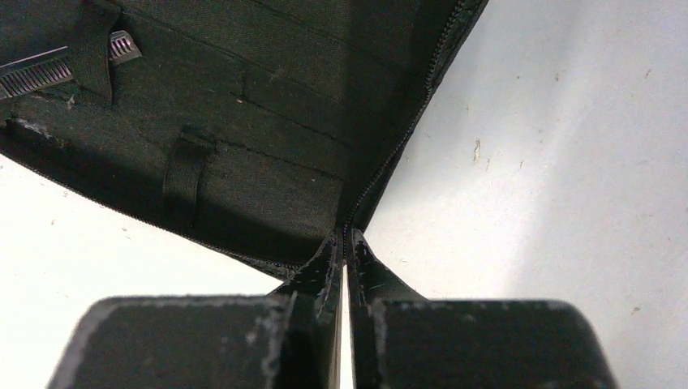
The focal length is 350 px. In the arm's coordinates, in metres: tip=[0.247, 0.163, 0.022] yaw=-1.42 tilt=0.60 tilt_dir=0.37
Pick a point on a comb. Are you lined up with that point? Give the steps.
Comb: at (41, 70)
Going straight down, the gripper lands at: (348, 228)
Offset right in the picture ≈ -0.125 m
Offset up in the picture ≈ 0.068 m
Picture right, in the arm's axes = (cos(yaw), sin(yaw)) = (cos(-1.42), sin(-1.42)) = (0.150, -0.989)
Picture up, in the arm's axes = (-sin(yaw), cos(yaw)) = (0.989, 0.150)
Move = offset right × picture right + offset up × picture up = -0.125 × (0.150, -0.989) + 0.068 × (0.989, 0.150) = (0.049, 0.134) m
Target = tip + move = (0.247, 0.163) + (0.049, 0.134) = (0.296, 0.297) m
Length of the move = √(0.049² + 0.134²) = 0.143 m
Lined up (within 0.02 m)? 0.143 ≥ 0.02, so no
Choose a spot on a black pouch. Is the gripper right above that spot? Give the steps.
Black pouch: at (233, 137)
Going straight down, the gripper lands at: (348, 228)
Offset right in the picture ≈ -0.048 m
Offset up in the picture ≈ 0.041 m
Picture right, in the arm's axes = (cos(yaw), sin(yaw)) = (cos(-1.42), sin(-1.42)) = (0.150, -0.989)
Picture up, in the arm's axes = (-sin(yaw), cos(yaw)) = (0.989, 0.150)
Move = offset right × picture right + offset up × picture up = -0.048 × (0.150, -0.989) + 0.041 × (0.989, 0.150) = (0.033, 0.054) m
Target = tip + move = (0.247, 0.163) + (0.033, 0.054) = (0.280, 0.217) m
Length of the move = √(0.033² + 0.054²) = 0.063 m
Lined up (within 0.02 m)? 0.063 ≥ 0.02, so no
